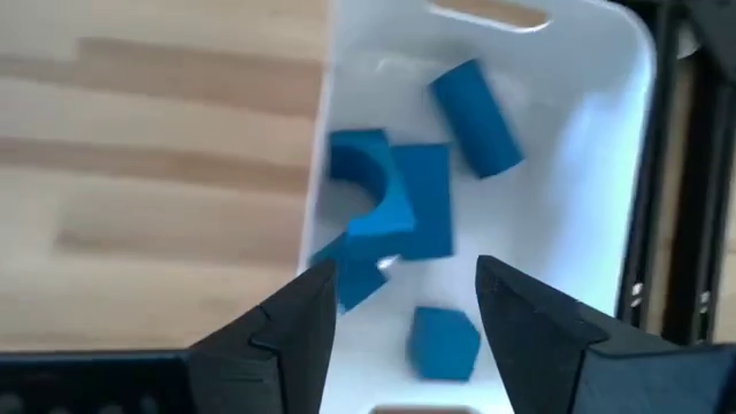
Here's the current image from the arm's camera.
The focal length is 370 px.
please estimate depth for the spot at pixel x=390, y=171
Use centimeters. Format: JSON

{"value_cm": 18.1}

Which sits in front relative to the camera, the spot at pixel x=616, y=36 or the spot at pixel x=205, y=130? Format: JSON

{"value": "spot at pixel x=616, y=36"}

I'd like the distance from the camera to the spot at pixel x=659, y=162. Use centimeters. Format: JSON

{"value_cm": 24.1}

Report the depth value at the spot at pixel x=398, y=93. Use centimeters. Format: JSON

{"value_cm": 22.2}

